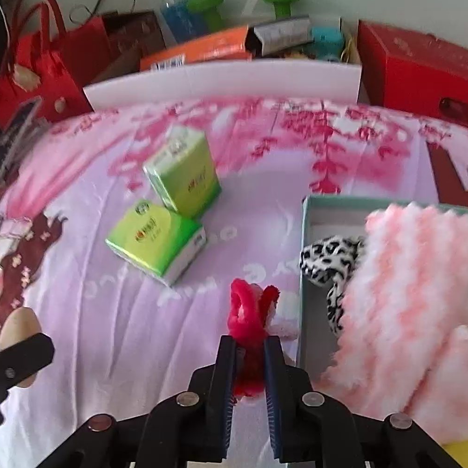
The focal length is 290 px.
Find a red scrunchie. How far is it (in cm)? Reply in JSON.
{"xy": [249, 340], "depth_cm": 12.5}
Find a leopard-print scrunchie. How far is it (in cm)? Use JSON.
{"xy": [327, 261], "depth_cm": 13.4}
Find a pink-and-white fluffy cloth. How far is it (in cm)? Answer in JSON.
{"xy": [403, 293], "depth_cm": 10.9}
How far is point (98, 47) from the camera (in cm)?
33.7
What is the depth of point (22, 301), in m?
0.207
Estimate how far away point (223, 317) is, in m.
0.183
